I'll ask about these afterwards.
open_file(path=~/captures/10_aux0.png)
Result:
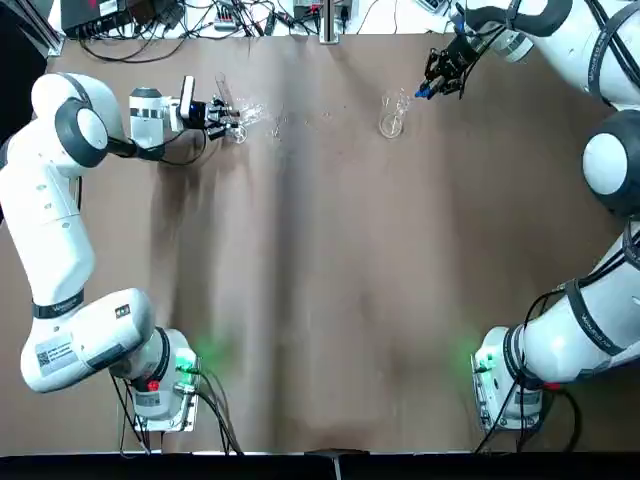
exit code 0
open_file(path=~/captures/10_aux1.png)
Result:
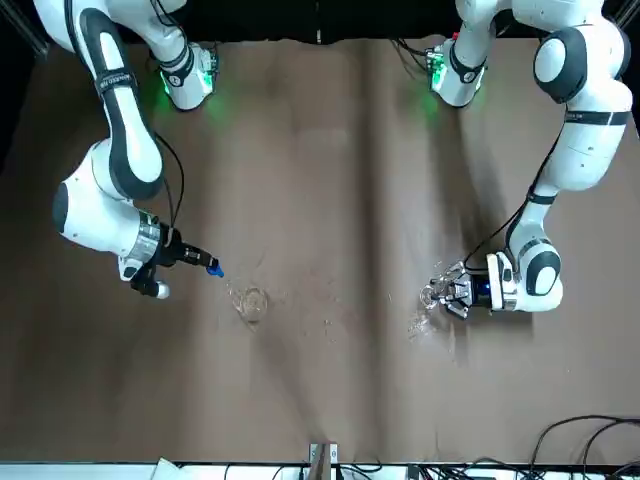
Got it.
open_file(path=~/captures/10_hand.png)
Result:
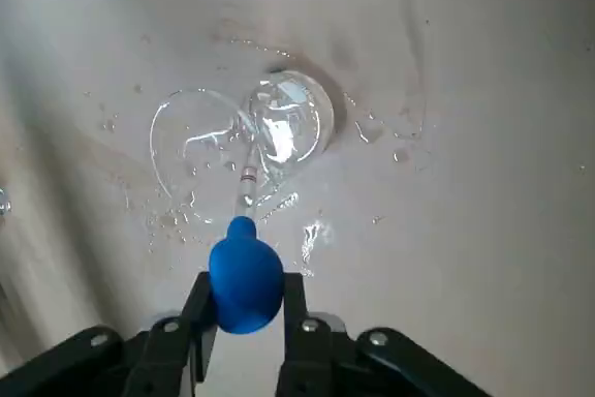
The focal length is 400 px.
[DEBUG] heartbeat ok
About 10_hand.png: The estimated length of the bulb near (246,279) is 5 centimeters.
